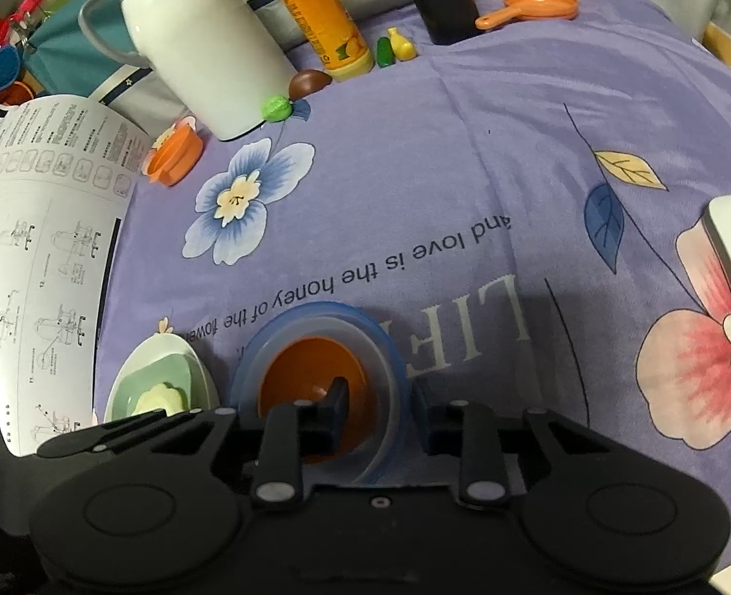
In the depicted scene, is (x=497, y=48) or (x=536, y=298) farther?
(x=497, y=48)

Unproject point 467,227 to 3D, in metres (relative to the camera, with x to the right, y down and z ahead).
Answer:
(0.064, -0.044, 0.214)

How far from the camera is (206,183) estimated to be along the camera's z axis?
0.391 metres

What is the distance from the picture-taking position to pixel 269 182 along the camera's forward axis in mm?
328

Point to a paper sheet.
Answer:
[38,251]

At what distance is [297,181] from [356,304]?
0.485ft

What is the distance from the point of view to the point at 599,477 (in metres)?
0.051

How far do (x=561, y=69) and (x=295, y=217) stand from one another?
0.272m

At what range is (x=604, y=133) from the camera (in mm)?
195

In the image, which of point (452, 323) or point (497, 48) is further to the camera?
point (497, 48)

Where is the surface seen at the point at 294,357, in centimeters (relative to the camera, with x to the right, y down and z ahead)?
(-3.4, 2.8, 16.7)

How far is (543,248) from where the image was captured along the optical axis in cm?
18.6

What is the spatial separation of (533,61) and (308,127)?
0.777 ft

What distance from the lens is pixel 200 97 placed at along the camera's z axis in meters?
0.352

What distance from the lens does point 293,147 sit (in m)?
0.339

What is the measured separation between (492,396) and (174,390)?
0.237 m

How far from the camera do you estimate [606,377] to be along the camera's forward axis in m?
0.144

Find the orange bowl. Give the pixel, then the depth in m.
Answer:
[308,367], 0.166 m

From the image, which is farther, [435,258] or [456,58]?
[456,58]
